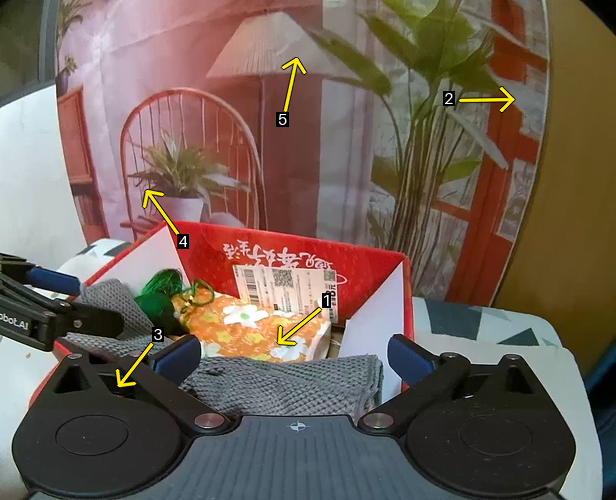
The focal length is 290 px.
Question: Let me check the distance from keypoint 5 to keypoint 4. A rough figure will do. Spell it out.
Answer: forty-eight centimetres

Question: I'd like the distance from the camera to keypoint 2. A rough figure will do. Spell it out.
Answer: thirty centimetres

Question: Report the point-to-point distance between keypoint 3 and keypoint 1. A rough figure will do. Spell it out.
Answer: twenty-one centimetres

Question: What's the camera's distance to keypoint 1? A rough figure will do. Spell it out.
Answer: twenty-eight centimetres

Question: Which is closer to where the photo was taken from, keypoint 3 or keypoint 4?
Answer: keypoint 3

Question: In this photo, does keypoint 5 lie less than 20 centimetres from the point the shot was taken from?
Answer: no

